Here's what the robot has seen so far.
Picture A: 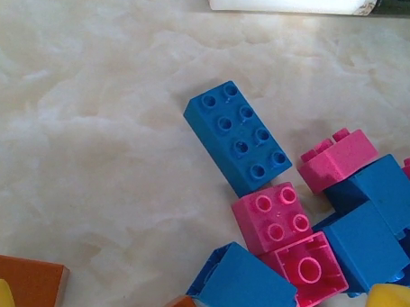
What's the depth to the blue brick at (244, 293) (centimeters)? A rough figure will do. 16 centimeters.
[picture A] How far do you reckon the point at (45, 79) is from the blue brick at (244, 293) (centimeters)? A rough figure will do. 16 centimeters.
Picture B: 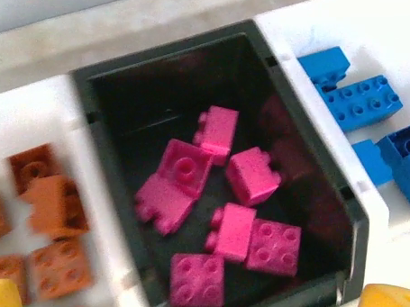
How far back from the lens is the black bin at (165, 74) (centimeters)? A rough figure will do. 23 centimeters.
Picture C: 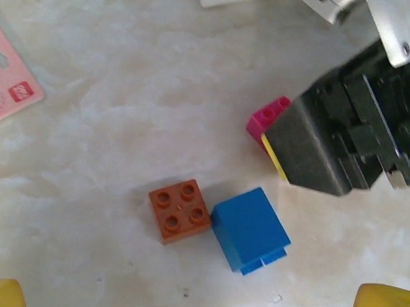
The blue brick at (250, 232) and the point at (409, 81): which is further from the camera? The blue brick at (250, 232).
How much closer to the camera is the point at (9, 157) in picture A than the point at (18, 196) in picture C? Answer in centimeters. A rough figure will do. 4 centimeters.
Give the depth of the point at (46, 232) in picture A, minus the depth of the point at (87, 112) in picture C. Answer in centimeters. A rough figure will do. -9 centimeters.
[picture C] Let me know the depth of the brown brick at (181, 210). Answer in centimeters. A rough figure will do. 22 centimeters.
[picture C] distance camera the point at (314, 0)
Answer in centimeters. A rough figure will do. 18 centimeters.
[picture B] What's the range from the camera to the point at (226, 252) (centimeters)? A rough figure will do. 21 centimeters.
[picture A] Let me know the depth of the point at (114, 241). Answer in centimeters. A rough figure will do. 18 centimeters.
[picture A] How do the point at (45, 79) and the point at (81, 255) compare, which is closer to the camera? The point at (81, 255).
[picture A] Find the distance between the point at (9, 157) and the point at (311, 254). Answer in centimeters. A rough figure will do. 17 centimeters.
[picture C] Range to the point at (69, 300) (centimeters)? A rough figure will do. 20 centimeters.
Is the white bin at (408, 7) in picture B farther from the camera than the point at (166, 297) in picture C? Yes.
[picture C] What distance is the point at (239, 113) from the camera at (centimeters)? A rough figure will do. 28 centimeters.
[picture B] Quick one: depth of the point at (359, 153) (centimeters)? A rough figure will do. 25 centimeters.
